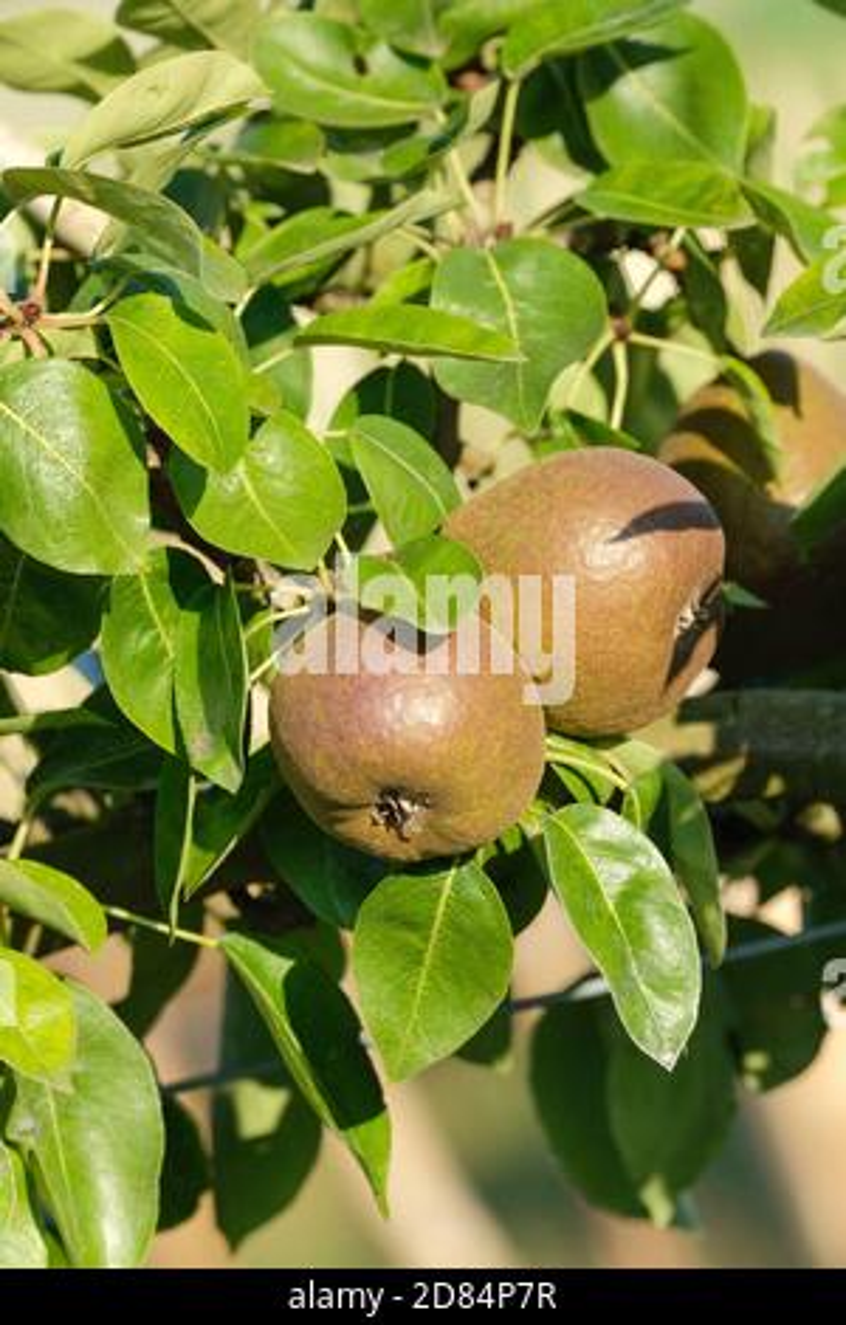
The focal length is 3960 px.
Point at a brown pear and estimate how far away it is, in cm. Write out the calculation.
Position in the image: (613, 582)
Edges: (551, 458), (661, 714)
Size in pixels = sqrt((661 - 551)^2 + (714 - 458)^2) = 279 px
Real size ≈ 6.7 cm
Depth = focal length * real size / size in pixels = 3960 * 6.7 / 279 = 95.1 cm
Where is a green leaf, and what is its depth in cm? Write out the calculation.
Position in the image: (97, 1143)
Edges: (88, 990), (105, 1267)
Size in pixels = sqrt((105 - 88)^2 + (1267 - 990)^2) = 278 px
Real size ≈ 6.4 cm
Depth = focal length * real size / size in pixels = 3960 * 6.4 / 278 = 91.2 cm
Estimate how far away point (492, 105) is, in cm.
107.2
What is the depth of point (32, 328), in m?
0.901
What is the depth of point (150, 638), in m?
0.912
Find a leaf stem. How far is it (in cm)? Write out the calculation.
Position in the image: (506, 150)
Edges: (494, 229), (514, 80)
Size in pixels = sqrt((514 - 494)^2 + (229 - 80)^2) = 150 px
Real size ≈ 4.1 cm
Depth = focal length * real size / size in pixels = 3960 * 4.1 / 150 = 108.2 cm
